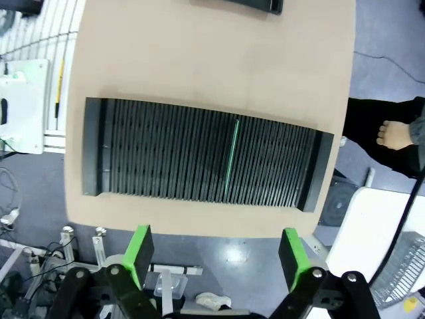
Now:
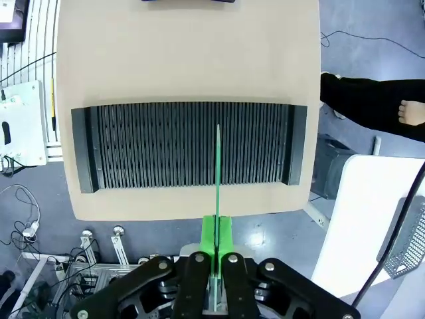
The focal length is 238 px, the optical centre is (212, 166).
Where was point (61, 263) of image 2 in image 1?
[37, 256]
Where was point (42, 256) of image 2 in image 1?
[18, 245]
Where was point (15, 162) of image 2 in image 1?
[7, 146]
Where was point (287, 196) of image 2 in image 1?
[299, 222]
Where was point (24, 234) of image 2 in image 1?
[2, 220]
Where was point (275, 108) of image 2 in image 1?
[303, 132]
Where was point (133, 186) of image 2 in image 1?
[141, 194]
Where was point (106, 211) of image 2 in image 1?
[105, 216]
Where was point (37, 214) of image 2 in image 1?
[18, 202]
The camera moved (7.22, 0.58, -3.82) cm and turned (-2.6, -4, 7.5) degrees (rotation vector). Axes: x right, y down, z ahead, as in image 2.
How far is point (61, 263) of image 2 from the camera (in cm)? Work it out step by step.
Same point in image 1: (37, 256)
Lens distortion: too large to triangulate
Depth ≈ 147.2 cm
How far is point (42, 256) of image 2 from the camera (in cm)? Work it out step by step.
Same point in image 1: (18, 245)
Lens distortion: too large to triangulate
Depth ≈ 146.5 cm
